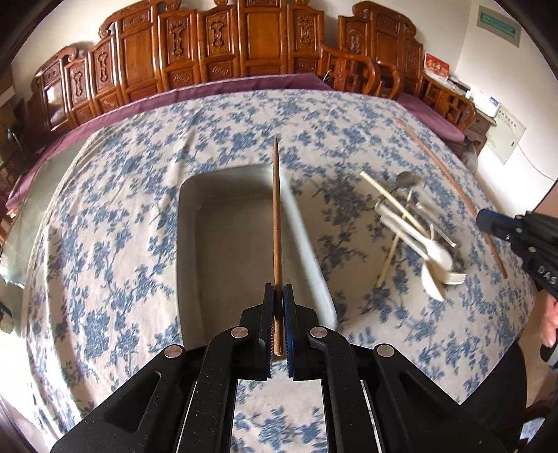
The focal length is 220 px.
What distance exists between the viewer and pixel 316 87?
0.84m

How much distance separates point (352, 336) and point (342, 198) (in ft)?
0.62

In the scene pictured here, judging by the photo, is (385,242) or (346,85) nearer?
(385,242)

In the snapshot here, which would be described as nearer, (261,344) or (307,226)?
(261,344)

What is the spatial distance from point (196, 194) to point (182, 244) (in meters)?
0.08

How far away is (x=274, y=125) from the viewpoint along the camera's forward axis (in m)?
0.40

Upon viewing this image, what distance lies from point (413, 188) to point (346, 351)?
36.5 cm

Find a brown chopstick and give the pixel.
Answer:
(276, 223)

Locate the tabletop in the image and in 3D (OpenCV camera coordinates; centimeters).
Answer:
[115, 216], at (-25.4, -3.2, 26.3)

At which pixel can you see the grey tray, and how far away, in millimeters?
[188,244], 222 millimeters

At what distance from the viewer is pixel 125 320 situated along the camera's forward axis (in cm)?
18.7

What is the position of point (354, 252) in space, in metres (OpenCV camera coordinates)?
(0.092, 0.018, 0.251)

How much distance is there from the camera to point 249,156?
33.8 cm

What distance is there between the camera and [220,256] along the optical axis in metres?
0.24

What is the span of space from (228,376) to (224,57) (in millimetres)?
1296

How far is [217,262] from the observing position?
0.23 m

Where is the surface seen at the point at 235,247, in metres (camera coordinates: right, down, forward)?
(-0.050, 0.012, 0.245)

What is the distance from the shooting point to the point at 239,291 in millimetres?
218

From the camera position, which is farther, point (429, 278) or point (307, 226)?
point (307, 226)

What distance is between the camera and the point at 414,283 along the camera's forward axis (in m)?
0.23
